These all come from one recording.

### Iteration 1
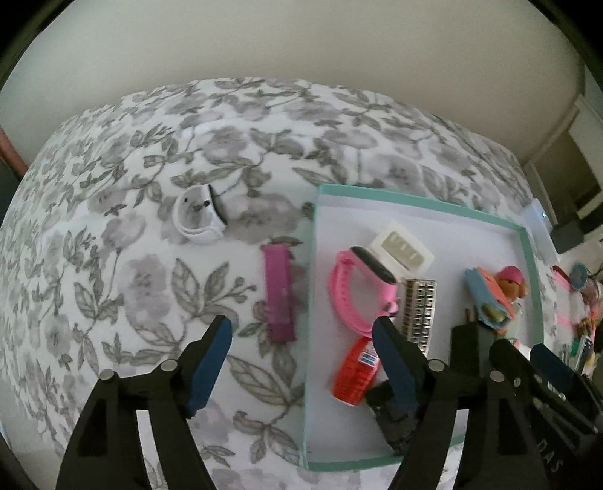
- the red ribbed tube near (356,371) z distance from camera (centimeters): 14.9
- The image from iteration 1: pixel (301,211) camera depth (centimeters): 21.5

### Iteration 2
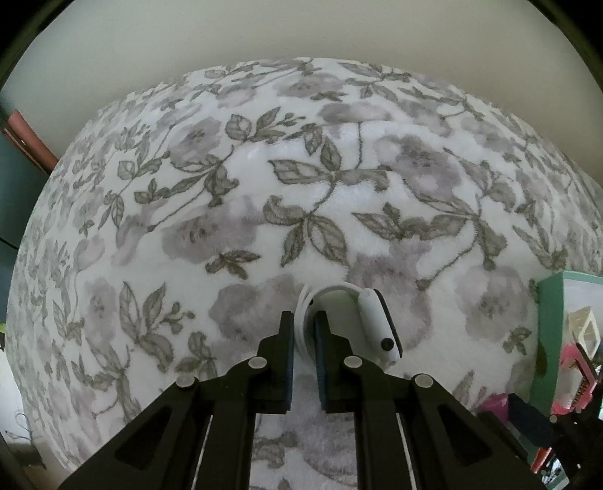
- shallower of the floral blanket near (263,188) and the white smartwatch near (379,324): white smartwatch
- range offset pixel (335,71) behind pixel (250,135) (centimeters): 3.0
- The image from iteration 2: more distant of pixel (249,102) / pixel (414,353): pixel (249,102)
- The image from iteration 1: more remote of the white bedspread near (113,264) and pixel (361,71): pixel (361,71)
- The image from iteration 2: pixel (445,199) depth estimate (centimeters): 14.0
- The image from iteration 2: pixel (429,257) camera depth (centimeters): 13.0
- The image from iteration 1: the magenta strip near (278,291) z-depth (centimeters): 18.1
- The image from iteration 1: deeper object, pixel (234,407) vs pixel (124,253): pixel (124,253)
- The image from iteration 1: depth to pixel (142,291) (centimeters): 17.9
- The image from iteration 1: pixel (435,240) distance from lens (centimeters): 20.8
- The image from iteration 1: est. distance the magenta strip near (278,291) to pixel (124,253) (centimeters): 17.0
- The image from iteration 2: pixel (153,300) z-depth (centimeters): 13.9
